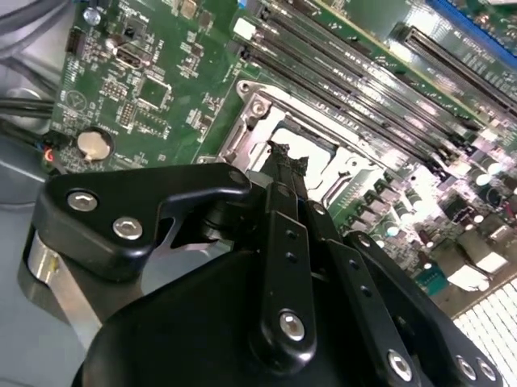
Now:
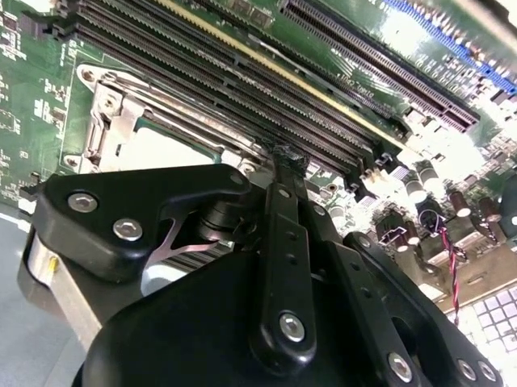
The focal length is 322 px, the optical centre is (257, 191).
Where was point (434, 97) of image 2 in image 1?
[501, 98]
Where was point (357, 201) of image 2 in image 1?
[443, 181]
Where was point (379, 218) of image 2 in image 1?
[447, 204]
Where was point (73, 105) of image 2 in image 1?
[222, 113]
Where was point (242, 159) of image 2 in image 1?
[351, 153]
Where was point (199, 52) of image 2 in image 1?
[336, 69]
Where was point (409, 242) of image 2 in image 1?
[475, 220]
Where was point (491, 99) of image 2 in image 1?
out of view
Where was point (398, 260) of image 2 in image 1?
[462, 241]
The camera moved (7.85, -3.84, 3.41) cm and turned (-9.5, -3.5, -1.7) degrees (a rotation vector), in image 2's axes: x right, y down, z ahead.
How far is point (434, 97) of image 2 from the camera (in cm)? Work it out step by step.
In image 1: (501, 98)
Lens distortion: small
Without the rotation = (501, 98) rotated by (9.5, 3.5, 1.7) degrees = (555, 39)
Disparity in x = 555 − 434 = 121 px
Pixels from centre = 555 − 257 = 298 px
Depth = (focal length × move right − pixels from centre × move ahead) / disparity = (322 × 7.85 − 298 × 3.41) / 121 = (2527.7 − 1016.18) / 121 = 1511.52 / 121 = 12.5 cm
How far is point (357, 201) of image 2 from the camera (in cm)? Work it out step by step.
In image 1: (443, 181)
Lens distortion: small
Without the rotation = (443, 181) rotated by (9.5, 3.5, 1.7) degrees = (475, 132)
Disparity in x = 475 − 357 = 118 px
Pixels from centre = 475 − 257 = 218 px
Depth = (focal length × move right − pixels from centre × move ahead) / disparity = (322 × 7.85 − 218 × 3.41) / 118 = (2527.7 − 743.38) / 118 = 1784.32 / 118 = 15.1 cm
